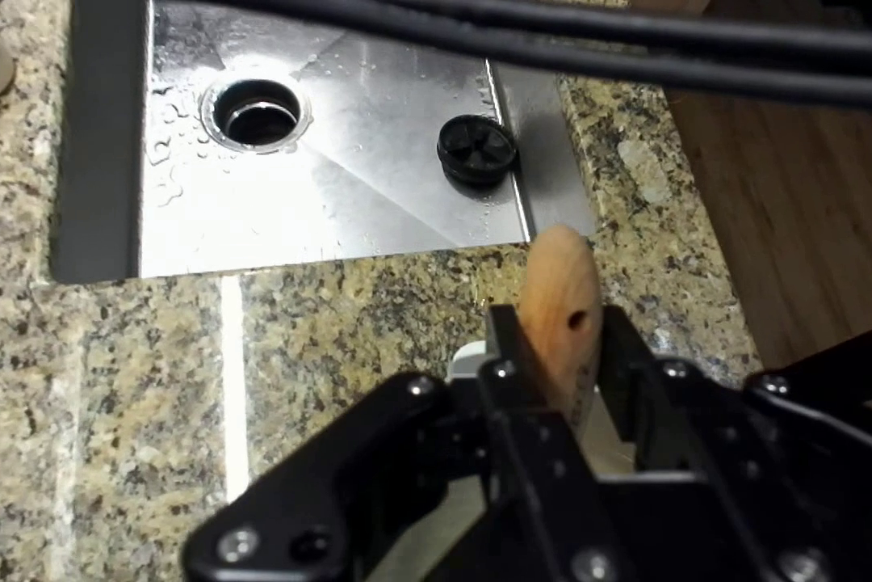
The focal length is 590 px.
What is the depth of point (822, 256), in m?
1.53
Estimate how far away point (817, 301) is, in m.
1.47
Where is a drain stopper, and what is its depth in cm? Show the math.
Pixel: (479, 149)
Endpoints: (437, 143), (516, 160)
Size in pixels = √((516 − 437)² + (160 − 143)²) = 81 px
Real size ≈ 8.6 cm
Distance from the camera = focal length × real size / size in pixels = 590 × 8.6 / 81 = 62.6 cm
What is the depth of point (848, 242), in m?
1.55
